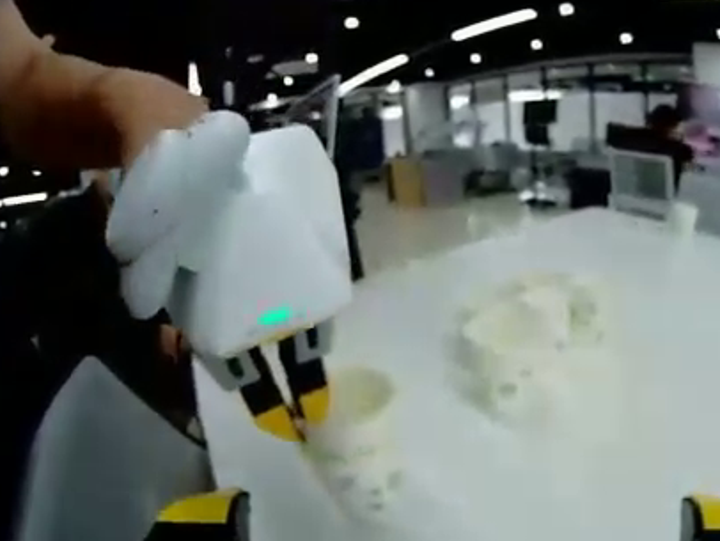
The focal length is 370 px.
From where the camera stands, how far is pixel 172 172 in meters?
0.09

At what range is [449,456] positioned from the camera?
0.935 feet

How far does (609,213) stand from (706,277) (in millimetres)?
557

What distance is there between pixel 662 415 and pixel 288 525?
0.36 meters

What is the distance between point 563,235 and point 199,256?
2.931 ft

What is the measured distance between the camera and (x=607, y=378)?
31.9cm

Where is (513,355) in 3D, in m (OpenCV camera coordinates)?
(0.128, 0.071, 0.291)

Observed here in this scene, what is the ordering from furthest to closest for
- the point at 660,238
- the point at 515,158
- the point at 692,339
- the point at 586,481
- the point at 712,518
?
the point at 515,158
the point at 660,238
the point at 692,339
the point at 586,481
the point at 712,518

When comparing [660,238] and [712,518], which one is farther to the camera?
[660,238]

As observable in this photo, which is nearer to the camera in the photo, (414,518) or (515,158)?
(414,518)

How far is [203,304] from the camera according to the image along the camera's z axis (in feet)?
0.35

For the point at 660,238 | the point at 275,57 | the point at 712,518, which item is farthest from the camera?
the point at 275,57

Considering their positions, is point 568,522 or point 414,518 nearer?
point 568,522

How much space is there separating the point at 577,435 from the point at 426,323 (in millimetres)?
287

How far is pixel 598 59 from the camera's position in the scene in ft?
13.37

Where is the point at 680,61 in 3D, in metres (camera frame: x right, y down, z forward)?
(3.854, -3.146, 3.066)

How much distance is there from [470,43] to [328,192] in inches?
247.00

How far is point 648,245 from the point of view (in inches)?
26.39

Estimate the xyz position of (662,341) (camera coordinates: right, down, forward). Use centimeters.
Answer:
(37.1, 7.7, 34.9)

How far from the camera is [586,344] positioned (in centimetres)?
35.9

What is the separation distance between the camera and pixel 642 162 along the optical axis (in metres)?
1.73

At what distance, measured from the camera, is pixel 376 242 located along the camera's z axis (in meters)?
4.09

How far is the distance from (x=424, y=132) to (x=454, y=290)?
5.65 m
